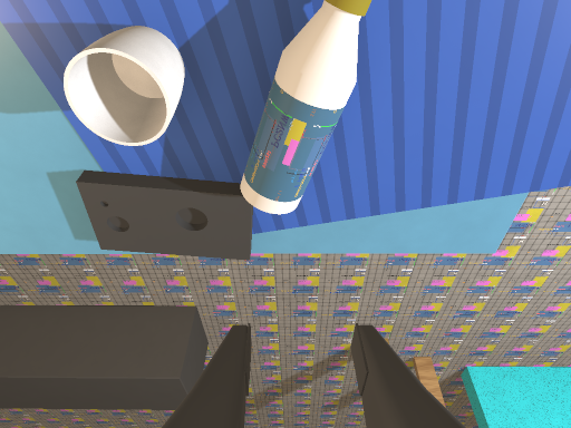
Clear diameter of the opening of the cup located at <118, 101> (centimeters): 6.2 centimetres
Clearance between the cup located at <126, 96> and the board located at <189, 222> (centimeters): 7.8 centimetres
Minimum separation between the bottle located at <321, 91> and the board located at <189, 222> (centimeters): 1.7 centimetres
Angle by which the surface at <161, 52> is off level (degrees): 86°
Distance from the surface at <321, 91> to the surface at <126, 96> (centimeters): 16.1 centimetres
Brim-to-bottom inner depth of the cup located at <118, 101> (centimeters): 6.3 centimetres
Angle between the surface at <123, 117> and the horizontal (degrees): 87°
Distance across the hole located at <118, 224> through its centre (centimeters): 2.3 centimetres
